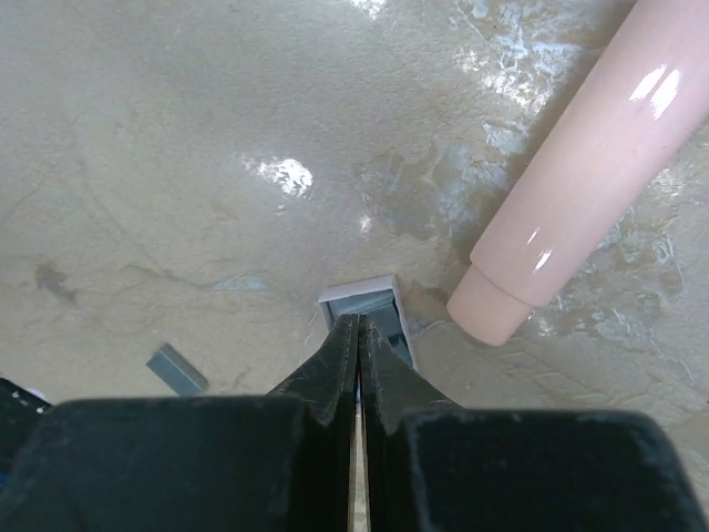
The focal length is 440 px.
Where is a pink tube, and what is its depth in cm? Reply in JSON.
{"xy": [640, 102], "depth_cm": 11.5}
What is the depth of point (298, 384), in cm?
8.7
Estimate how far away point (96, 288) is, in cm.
19.7
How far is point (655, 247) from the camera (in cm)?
15.3
